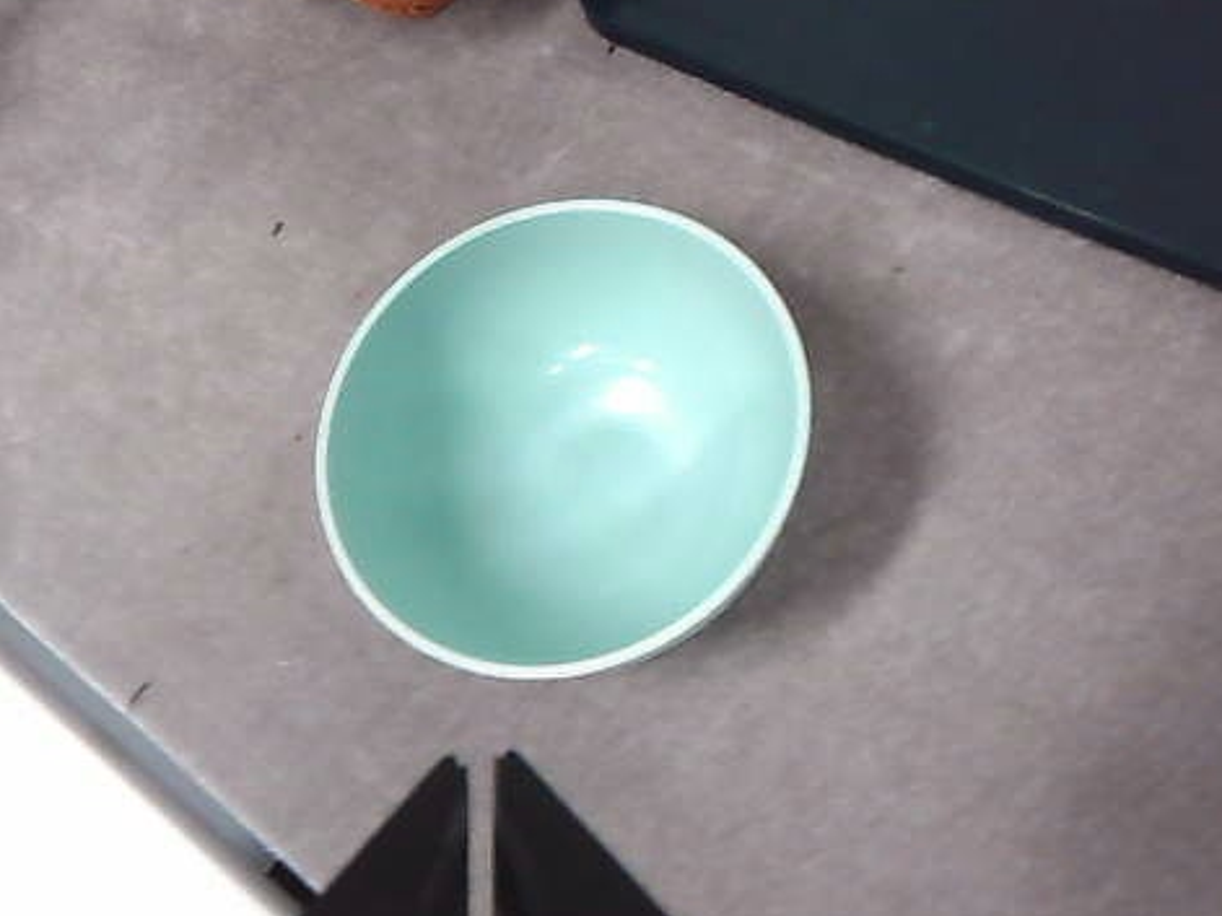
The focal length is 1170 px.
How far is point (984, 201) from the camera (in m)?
0.31
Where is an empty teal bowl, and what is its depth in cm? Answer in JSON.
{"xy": [564, 437], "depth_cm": 33.1}
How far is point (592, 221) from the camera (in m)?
0.30
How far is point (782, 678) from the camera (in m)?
0.29
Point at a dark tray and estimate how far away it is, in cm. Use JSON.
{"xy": [974, 50], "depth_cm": 32.2}
